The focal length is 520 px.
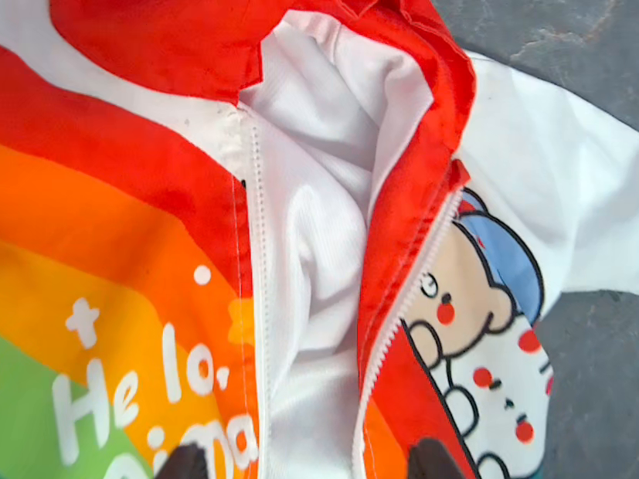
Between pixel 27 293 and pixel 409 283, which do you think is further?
pixel 409 283

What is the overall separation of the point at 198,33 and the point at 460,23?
0.223 metres

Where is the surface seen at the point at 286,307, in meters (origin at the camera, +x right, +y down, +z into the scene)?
(-0.017, 0.030, 0.261)

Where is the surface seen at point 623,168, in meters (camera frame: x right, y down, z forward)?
(0.236, -0.054, 0.413)

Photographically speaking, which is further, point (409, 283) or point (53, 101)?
point (409, 283)

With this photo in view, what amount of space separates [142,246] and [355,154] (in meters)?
0.124

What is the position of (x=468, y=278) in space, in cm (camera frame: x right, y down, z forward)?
(8.4, 1.9, 30.4)

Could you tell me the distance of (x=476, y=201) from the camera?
31.2cm

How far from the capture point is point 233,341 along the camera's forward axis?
25.3 cm

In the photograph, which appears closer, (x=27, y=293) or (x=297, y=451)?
(x=27, y=293)

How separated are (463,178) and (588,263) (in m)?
0.151

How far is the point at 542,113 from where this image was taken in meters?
0.361

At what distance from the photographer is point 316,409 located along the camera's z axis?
0.276 meters

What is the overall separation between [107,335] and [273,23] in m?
0.141

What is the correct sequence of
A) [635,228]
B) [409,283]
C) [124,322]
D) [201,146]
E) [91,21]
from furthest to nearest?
[635,228] → [409,283] → [201,146] → [124,322] → [91,21]

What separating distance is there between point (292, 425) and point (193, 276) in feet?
0.289

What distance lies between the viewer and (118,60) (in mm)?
206

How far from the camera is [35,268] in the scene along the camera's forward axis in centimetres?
21.2

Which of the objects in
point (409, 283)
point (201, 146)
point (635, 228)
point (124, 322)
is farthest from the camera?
point (635, 228)

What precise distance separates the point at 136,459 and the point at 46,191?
10.8 centimetres

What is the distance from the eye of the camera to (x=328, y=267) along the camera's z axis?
270 mm

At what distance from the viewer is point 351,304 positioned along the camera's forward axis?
27.8 cm

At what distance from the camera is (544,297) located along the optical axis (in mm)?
304
